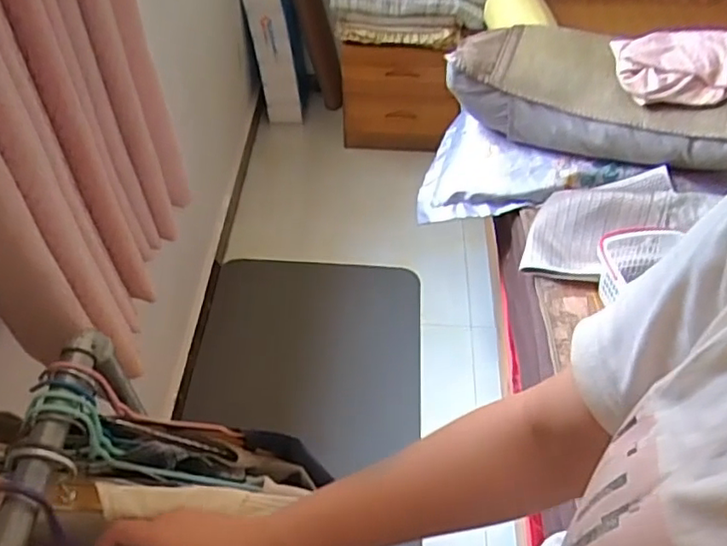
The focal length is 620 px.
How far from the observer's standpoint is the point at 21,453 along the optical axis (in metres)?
0.446

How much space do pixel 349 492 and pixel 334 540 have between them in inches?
1.39

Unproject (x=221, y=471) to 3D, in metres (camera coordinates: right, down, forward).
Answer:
(-0.135, 0.187, 0.584)

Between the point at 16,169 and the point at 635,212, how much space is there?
41.33 inches

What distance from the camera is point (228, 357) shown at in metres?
1.808

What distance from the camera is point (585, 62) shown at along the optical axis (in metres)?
1.300

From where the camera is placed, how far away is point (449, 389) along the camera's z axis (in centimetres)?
177.9

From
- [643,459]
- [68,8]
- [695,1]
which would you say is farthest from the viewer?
[695,1]

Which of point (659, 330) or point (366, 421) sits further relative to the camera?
point (366, 421)

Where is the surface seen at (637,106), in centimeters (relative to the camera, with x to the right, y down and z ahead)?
(51.6, -31.3, 117.7)

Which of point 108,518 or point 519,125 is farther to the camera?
point 519,125

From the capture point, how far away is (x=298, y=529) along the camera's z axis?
1.513ft

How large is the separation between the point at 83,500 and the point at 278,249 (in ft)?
4.425

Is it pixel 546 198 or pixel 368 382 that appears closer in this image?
pixel 546 198

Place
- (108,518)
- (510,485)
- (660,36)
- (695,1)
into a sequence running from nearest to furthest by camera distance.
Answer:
(510,485) → (108,518) → (660,36) → (695,1)

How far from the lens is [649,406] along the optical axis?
303 millimetres

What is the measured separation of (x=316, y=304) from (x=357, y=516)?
1.402 meters

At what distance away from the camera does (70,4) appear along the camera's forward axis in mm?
605

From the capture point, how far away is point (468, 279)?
1.763m

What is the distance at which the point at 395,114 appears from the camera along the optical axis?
80.34 inches

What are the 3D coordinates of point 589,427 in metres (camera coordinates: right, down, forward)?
(0.141, 0.097, 0.385)

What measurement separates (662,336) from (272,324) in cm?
158.0

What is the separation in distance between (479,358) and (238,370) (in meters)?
0.697
